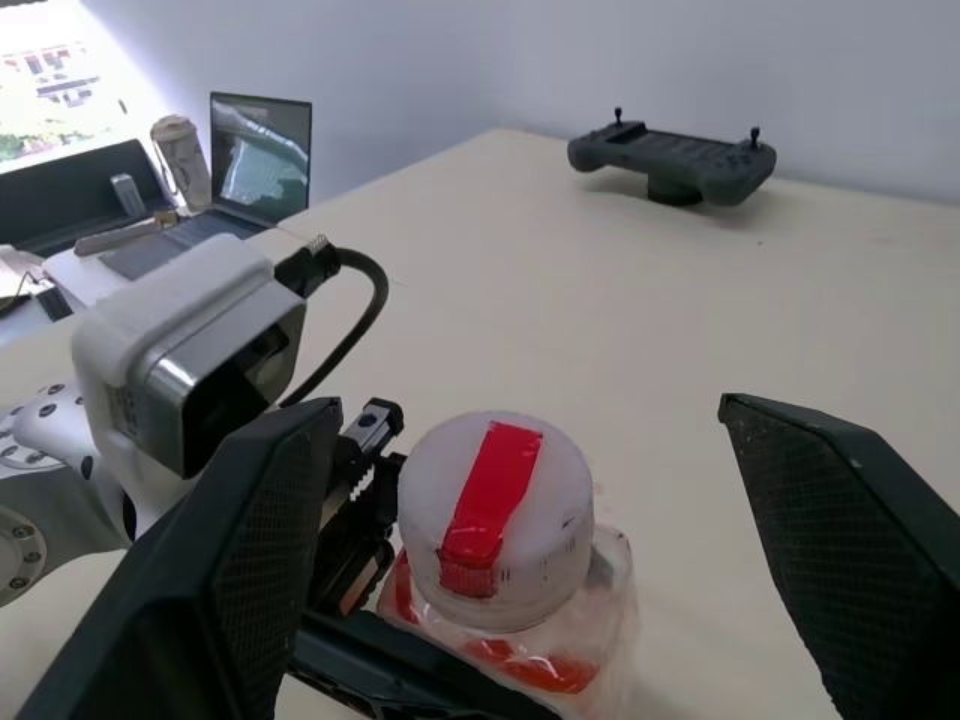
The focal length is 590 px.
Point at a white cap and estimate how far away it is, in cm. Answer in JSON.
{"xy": [495, 518], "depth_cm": 10.0}
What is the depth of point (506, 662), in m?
0.117
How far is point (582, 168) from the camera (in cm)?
63.6
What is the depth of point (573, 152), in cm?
63.1
